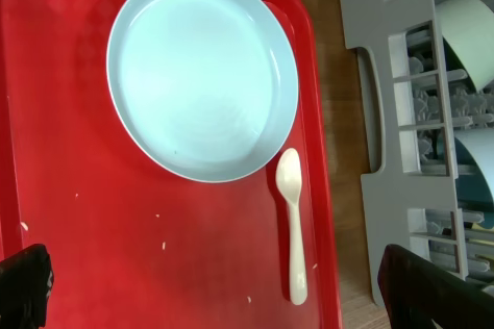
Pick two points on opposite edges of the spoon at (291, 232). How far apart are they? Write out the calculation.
True span: about 15.6 cm
Opposite edges: (287, 149), (295, 304)
Span in pixels = sqrt((295 - 287)^2 + (304 - 149)^2) = 155 px
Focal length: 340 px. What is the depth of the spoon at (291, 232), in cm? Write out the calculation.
Distance from the camera = focal length * true span / span in pixels = 340 * 15.6 / 155 = 34.2 cm
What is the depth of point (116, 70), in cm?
26.3
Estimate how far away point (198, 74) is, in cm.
30.6
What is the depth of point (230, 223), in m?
0.32
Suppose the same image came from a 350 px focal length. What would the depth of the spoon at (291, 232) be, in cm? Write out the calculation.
Distance from the camera = focal length * true span / span in pixels = 350 * 15.6 / 155 = 35.2 cm
